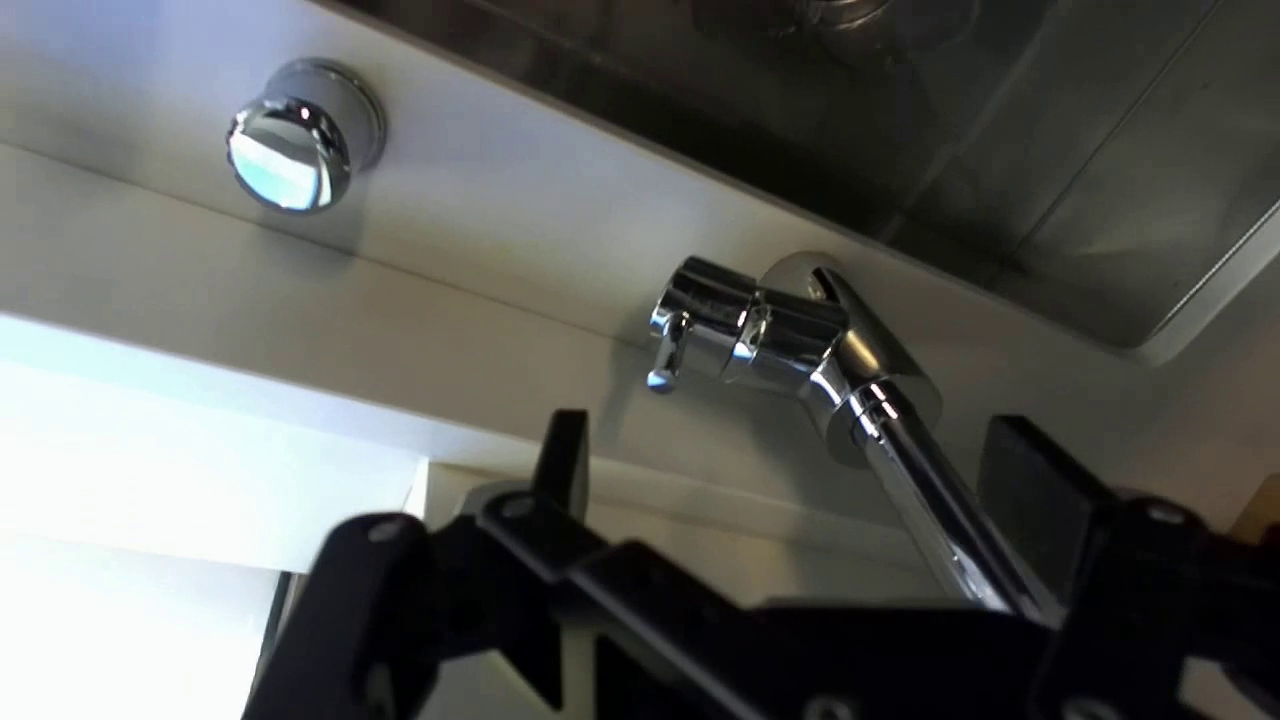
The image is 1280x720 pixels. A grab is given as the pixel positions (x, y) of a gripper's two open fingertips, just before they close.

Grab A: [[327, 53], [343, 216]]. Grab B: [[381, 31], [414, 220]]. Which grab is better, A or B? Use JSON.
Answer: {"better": "A", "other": "slips"}

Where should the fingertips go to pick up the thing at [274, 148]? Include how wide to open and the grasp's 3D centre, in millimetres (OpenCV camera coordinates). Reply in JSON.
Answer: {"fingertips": [[216, 84], [381, 179]], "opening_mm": 63, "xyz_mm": [-129, -86, 277]}

